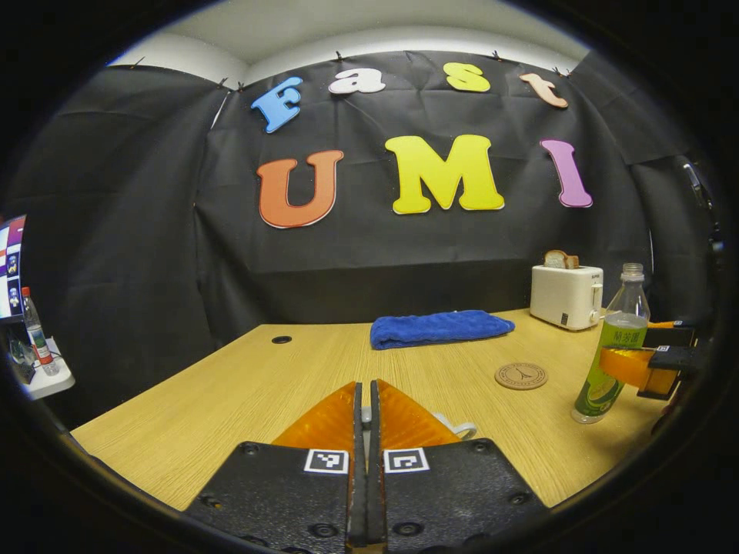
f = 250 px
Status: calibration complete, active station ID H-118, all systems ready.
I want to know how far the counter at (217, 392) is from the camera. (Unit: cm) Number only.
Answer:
29.5
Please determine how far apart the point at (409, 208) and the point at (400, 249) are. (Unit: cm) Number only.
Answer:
13.8
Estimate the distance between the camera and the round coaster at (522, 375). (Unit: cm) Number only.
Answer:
29.1
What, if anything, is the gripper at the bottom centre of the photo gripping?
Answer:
It doesn't appear to be gripping any object clearly, as its two orange fingers are almost together.
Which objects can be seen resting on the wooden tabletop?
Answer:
Blue towel, toaster with bread, round coaster, green-labelled bottle
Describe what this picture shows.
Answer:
A fisheye view shows gripper fingers over a wooden table with household items on it, in front of a black backdrop decorated with colourful letters.
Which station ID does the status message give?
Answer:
The active station ID is H-118.
